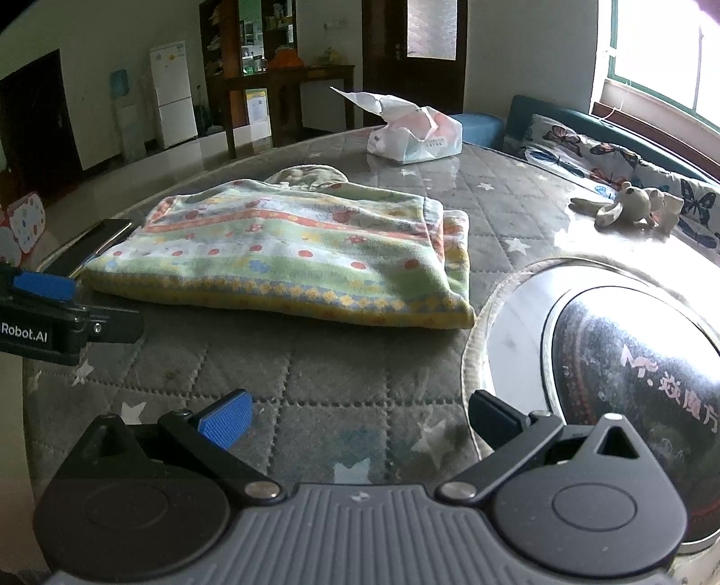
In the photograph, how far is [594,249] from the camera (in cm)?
27.5

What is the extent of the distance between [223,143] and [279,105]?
3.608 ft

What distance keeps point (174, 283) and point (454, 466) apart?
0.204m

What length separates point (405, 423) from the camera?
0.504 ft

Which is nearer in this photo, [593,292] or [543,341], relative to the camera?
[543,341]

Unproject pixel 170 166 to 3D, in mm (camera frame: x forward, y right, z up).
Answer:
(2786, -1922, 1489)

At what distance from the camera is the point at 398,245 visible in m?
0.223

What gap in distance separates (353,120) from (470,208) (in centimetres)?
250.0

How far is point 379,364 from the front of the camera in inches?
7.12

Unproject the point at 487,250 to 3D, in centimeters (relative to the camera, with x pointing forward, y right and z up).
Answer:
(26.5, 10.8, 5.2)

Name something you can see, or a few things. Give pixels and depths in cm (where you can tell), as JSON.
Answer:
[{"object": "plain olive garment", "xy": [311, 174], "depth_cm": 33.5}, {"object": "quilted grey table cover", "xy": [315, 383], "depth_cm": 17.2}, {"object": "small plush toy", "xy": [630, 205], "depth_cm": 31.6}, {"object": "round glass-topped cooker", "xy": [630, 369]}, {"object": "folded green towel-like cloth", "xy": [288, 257], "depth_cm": 20.9}, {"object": "black phone", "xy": [97, 245], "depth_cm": 27.9}]

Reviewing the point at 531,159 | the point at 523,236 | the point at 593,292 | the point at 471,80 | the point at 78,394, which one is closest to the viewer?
the point at 78,394

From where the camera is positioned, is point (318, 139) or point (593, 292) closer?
point (593, 292)

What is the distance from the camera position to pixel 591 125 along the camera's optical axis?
113.4 cm

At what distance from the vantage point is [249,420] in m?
0.128

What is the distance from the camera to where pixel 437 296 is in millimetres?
182

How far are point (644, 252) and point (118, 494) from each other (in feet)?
1.498

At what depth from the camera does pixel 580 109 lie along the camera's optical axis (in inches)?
47.87
